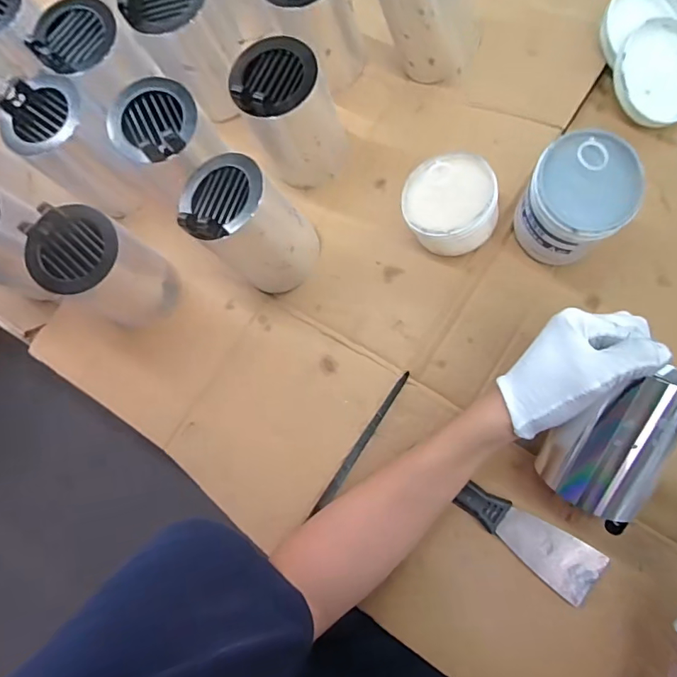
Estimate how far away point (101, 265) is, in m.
0.425
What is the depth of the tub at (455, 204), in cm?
42.5
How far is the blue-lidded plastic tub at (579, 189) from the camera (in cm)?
39.6
